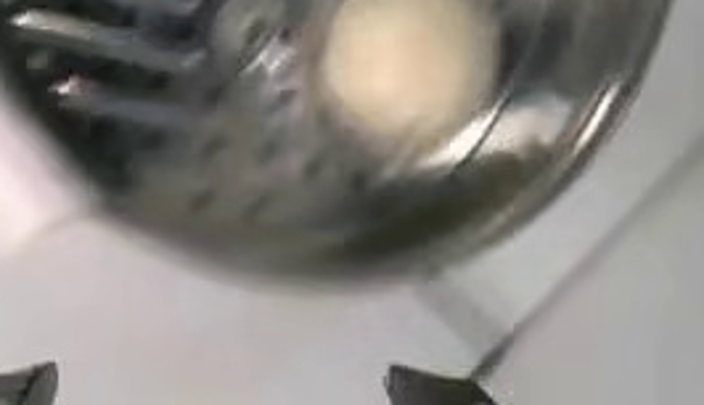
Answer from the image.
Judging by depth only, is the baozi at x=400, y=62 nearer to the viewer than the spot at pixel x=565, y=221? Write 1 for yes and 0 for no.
1
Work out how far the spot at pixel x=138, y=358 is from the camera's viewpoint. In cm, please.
50.3 centimeters
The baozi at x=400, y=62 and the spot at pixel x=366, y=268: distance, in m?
0.088 meters
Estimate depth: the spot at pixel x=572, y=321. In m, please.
0.634 meters
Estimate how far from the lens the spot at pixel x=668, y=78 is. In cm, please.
66.9 centimeters
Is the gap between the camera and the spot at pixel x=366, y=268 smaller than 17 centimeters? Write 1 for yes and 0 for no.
0
